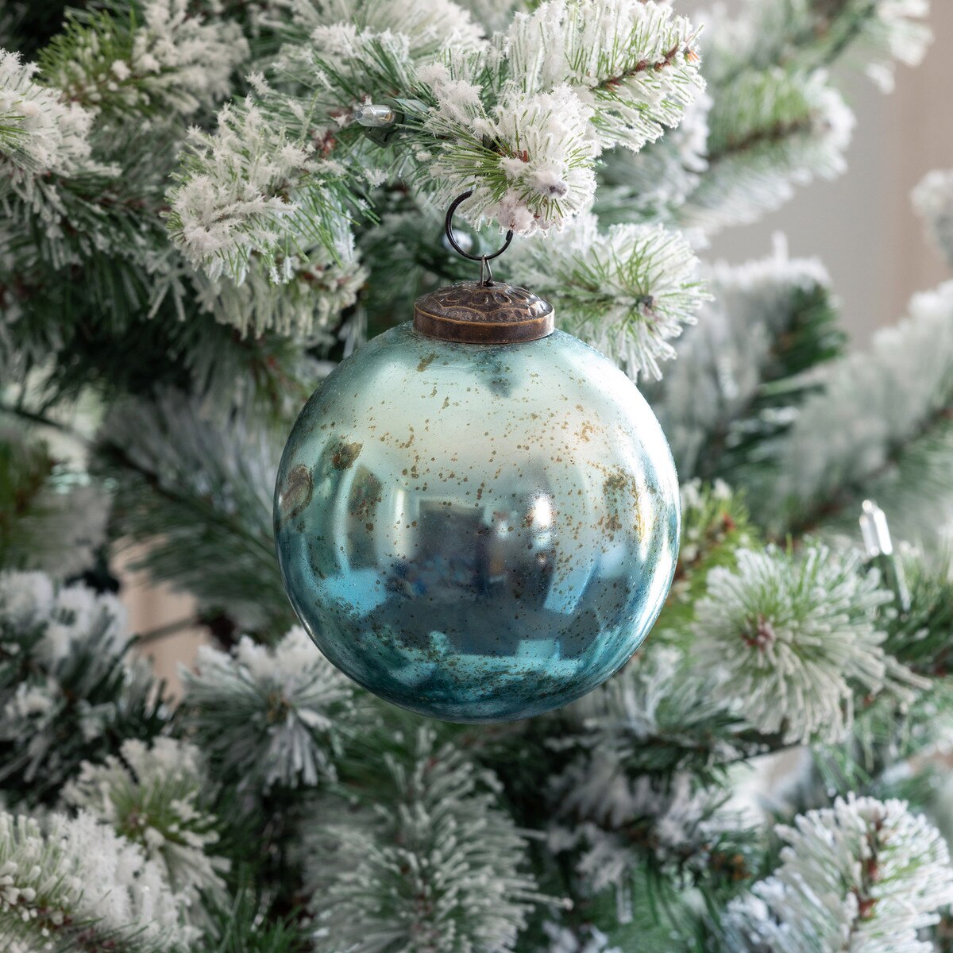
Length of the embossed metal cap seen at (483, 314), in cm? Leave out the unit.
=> 3.5
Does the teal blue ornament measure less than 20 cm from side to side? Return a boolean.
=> true
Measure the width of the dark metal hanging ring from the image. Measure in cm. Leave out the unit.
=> 1.6
